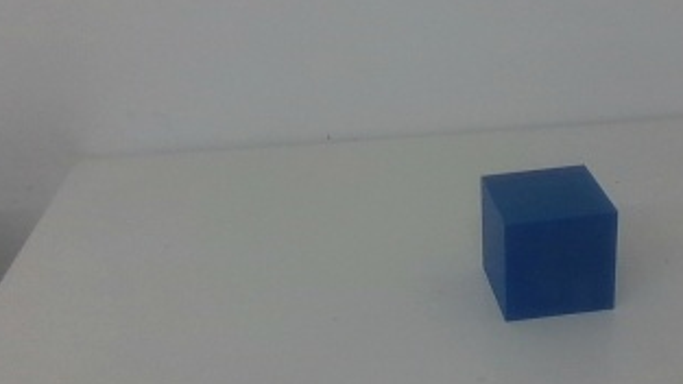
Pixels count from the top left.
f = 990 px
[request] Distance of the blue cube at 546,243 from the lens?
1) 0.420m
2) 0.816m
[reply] 1) 0.420m
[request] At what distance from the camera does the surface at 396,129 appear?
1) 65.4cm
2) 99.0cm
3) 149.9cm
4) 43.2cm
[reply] 1) 65.4cm
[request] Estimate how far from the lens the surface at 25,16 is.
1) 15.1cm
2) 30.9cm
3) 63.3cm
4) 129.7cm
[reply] 3) 63.3cm
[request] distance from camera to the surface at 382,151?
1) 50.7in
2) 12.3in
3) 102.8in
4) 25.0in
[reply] 4) 25.0in
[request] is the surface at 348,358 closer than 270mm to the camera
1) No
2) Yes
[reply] 1) No
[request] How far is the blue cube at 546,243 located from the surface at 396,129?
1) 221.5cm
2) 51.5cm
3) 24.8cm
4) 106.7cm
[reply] 3) 24.8cm
